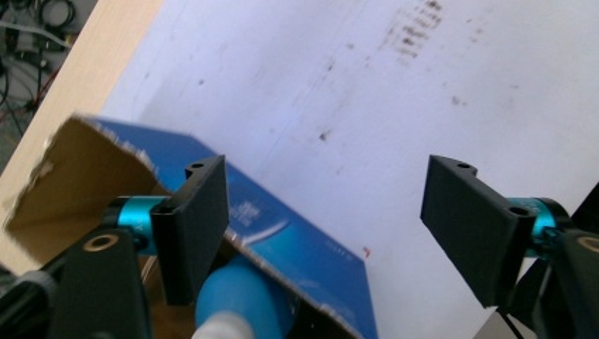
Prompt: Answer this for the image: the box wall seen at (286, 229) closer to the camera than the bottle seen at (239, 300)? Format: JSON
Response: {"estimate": false}

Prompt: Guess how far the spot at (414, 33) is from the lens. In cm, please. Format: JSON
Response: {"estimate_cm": 32.7}

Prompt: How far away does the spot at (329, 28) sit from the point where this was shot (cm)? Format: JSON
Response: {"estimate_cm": 33.9}

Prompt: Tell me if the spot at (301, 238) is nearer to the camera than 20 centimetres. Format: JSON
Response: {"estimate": false}

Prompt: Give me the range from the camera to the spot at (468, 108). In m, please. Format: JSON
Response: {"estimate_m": 0.323}

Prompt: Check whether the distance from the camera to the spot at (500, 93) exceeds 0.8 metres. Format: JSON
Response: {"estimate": false}

